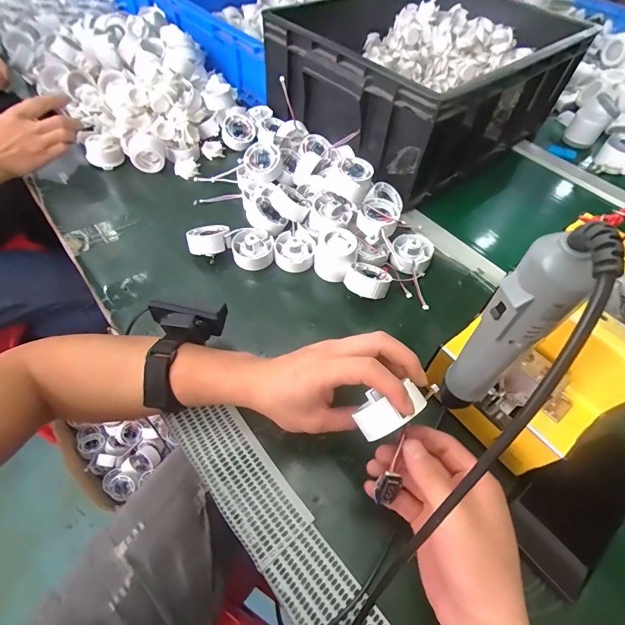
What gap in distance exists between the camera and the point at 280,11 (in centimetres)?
57.1

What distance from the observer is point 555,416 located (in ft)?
0.96

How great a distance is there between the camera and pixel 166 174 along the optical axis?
59.3cm

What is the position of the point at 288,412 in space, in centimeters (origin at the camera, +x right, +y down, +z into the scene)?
(-1.9, 7.9, 28.7)

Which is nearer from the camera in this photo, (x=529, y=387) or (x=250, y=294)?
(x=529, y=387)

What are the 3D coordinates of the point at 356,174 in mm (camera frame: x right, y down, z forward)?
(63, -197, 513)

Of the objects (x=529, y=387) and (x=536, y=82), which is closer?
(x=529, y=387)

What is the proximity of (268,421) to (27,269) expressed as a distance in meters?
0.65

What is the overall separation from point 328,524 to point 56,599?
0.34 metres

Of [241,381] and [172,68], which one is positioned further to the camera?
[172,68]

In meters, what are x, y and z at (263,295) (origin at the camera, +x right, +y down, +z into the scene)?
(-0.062, -0.021, 0.457)

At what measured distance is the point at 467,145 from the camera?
0.56 meters

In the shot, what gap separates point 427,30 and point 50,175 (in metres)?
0.70

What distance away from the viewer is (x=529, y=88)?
0.58 m

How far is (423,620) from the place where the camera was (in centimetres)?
27.4

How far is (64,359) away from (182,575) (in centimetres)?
26.8

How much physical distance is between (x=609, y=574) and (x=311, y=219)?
47.0 centimetres

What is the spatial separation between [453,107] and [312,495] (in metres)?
0.46

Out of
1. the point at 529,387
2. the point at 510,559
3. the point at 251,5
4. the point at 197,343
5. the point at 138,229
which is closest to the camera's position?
the point at 510,559

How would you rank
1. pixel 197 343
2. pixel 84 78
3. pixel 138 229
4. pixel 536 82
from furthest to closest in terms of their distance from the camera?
pixel 84 78 > pixel 536 82 > pixel 138 229 > pixel 197 343

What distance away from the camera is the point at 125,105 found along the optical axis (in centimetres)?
63.2

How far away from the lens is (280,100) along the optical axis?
621 mm

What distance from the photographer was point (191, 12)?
69.9 centimetres
